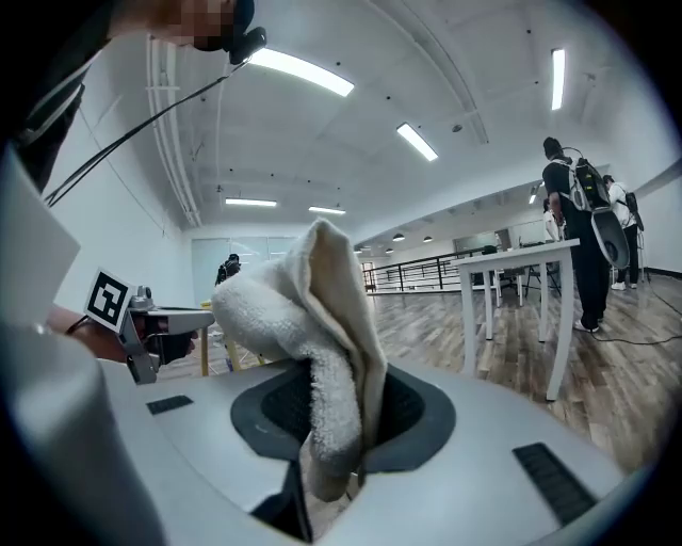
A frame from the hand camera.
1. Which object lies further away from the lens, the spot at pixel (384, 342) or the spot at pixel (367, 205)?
the spot at pixel (367, 205)
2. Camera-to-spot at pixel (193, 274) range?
3.32 m
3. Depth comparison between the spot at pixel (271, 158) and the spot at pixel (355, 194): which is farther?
the spot at pixel (355, 194)
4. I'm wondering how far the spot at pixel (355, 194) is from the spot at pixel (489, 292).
5.18 m
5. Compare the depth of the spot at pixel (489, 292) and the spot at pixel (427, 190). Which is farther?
the spot at pixel (427, 190)
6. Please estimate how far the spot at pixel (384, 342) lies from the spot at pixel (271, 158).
4.26 m
